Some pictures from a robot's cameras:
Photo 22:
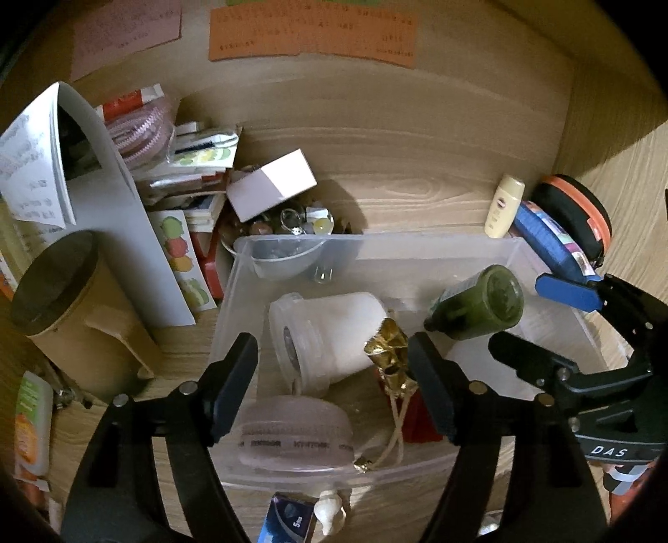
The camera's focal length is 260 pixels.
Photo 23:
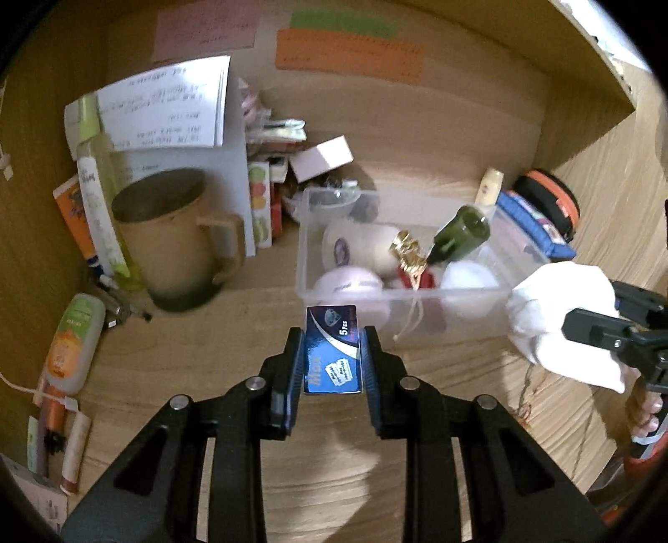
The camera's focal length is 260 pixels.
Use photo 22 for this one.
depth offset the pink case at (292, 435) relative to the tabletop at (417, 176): -200 mm
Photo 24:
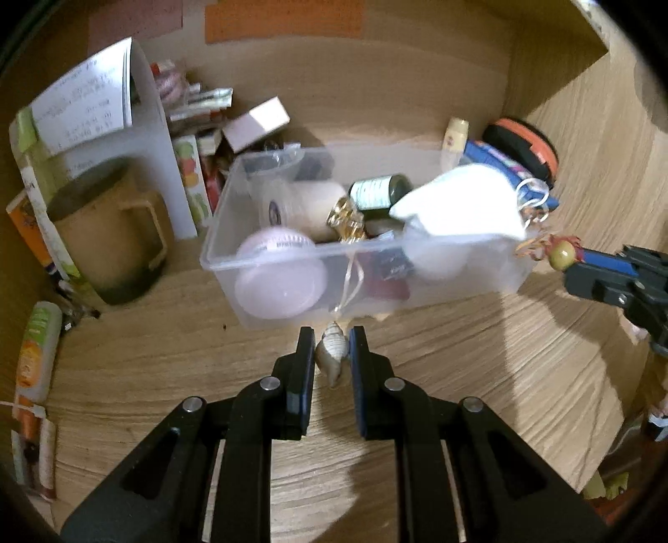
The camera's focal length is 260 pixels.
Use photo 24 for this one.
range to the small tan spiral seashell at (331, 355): 113 mm
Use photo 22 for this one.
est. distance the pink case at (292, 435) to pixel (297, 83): 273 mm
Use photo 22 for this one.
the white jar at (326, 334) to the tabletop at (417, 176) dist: 243 mm
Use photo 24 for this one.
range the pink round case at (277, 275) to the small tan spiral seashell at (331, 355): 54 mm
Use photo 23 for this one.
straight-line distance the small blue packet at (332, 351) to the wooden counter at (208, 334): 141 mm
